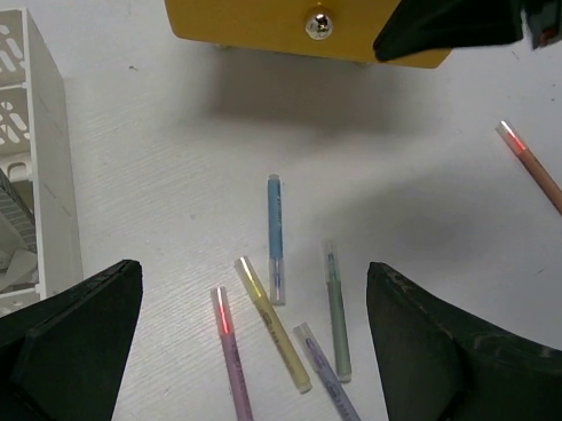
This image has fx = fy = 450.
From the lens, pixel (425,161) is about 45 centimeters away.
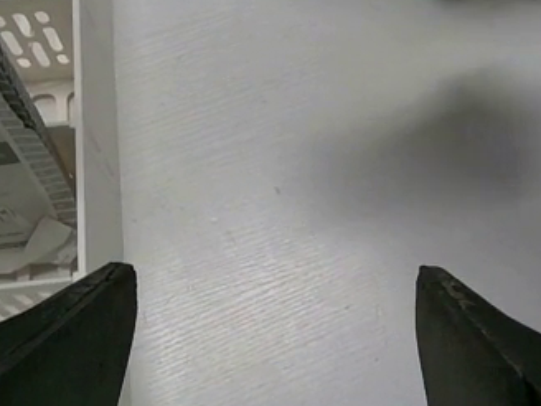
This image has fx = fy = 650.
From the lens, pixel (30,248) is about 38 centimeters away.
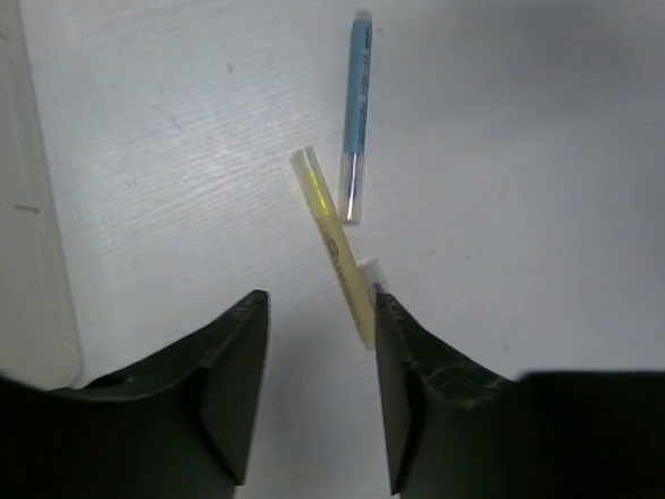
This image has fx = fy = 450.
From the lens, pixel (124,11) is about 23 centimeters away.
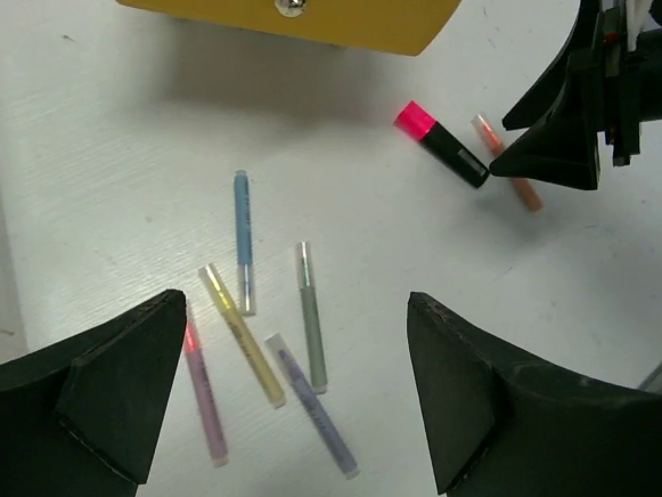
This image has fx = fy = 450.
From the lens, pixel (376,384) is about 36 centimeters away.
